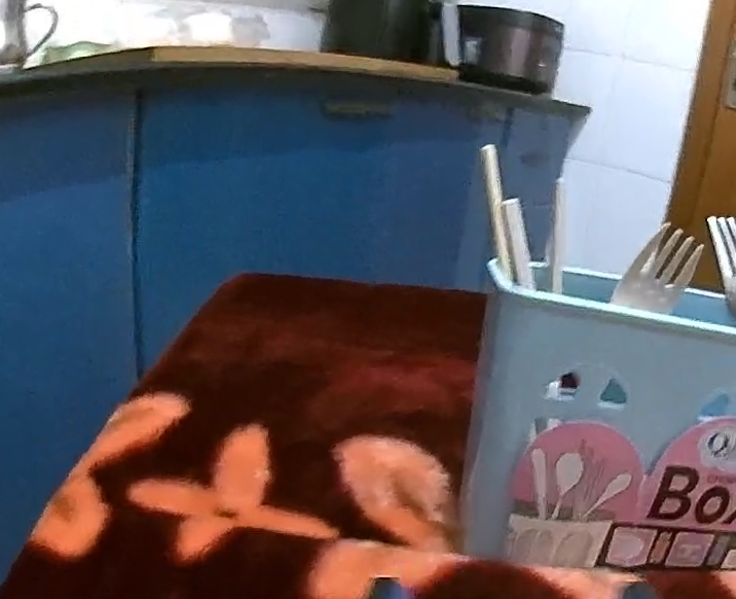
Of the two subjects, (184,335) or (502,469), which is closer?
(502,469)

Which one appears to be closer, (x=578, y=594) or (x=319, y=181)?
(x=578, y=594)

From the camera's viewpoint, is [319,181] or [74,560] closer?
[74,560]

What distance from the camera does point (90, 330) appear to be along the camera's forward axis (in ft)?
2.152

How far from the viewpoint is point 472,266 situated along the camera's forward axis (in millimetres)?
1355

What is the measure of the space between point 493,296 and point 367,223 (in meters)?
0.800

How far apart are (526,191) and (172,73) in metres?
1.021

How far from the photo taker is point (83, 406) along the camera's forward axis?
667 mm

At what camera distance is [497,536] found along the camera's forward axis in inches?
9.51

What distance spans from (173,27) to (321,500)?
2.644 feet

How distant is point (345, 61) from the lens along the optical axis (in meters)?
0.841

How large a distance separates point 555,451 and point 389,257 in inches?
34.73

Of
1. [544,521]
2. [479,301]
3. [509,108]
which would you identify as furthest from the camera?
[509,108]

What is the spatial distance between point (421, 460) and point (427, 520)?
0.033m

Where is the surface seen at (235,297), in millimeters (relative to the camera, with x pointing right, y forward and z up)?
(-107, 509, 4)

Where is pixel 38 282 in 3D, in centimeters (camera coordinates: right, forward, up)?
(-33.8, 58.8, 3.3)

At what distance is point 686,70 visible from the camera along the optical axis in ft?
4.523

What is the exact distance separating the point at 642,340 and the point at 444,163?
0.979 meters

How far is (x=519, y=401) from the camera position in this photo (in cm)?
22.6

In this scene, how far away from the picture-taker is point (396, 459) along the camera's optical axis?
0.306m

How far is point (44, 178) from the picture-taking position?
565mm

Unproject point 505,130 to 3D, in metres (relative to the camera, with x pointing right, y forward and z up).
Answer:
(0.273, 1.296, 0.364)

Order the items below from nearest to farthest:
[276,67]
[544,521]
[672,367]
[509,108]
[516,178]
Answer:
1. [672,367]
2. [544,521]
3. [276,67]
4. [509,108]
5. [516,178]
